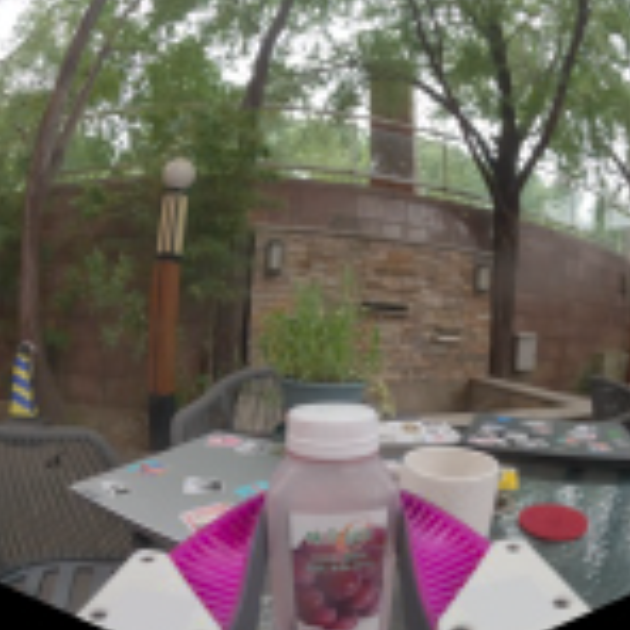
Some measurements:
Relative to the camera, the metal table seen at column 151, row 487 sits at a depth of 0.362 meters.
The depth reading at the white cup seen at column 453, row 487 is 0.251 meters.
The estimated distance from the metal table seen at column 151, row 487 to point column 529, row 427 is 0.665 meters.
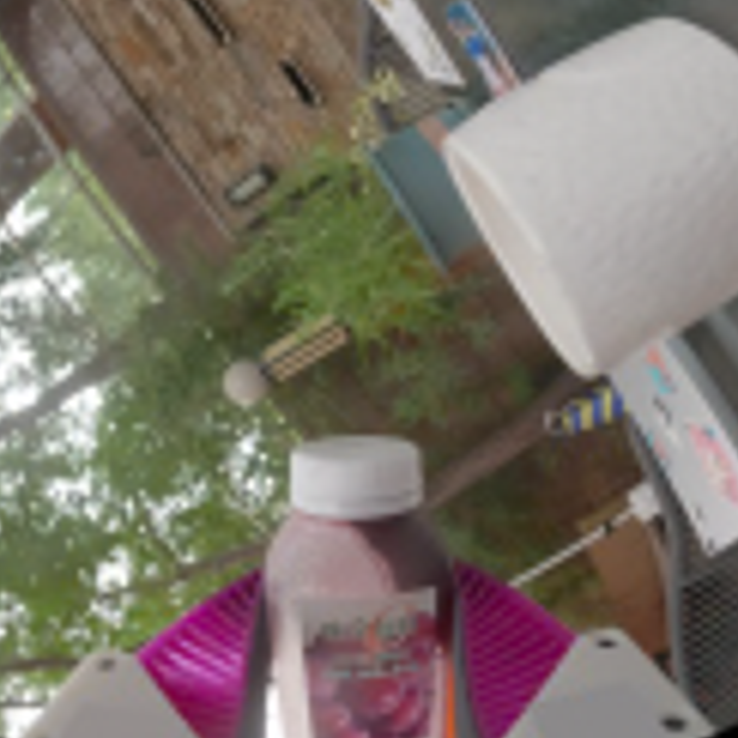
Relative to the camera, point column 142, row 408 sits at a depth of 3.132 meters.
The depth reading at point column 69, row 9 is 2.325 meters.
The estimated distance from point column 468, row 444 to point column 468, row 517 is 0.523 meters.
